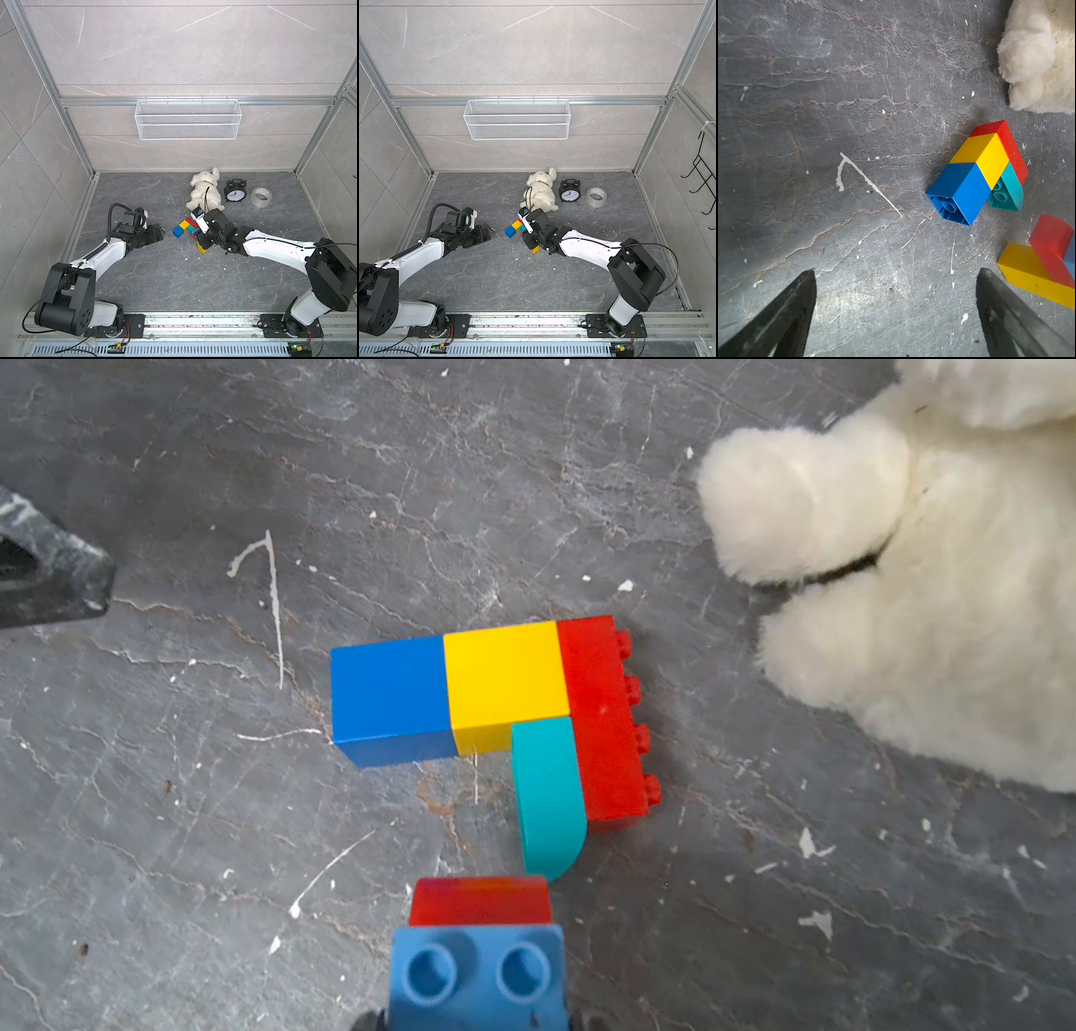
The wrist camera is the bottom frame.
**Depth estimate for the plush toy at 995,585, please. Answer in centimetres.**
15.5

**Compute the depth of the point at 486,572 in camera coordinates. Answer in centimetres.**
22.0

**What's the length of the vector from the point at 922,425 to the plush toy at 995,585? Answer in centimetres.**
5.8

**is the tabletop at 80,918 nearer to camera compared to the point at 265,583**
Yes

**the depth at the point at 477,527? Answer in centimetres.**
22.7

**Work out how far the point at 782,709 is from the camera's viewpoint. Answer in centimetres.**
20.7

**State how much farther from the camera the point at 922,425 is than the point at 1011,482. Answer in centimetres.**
2.9

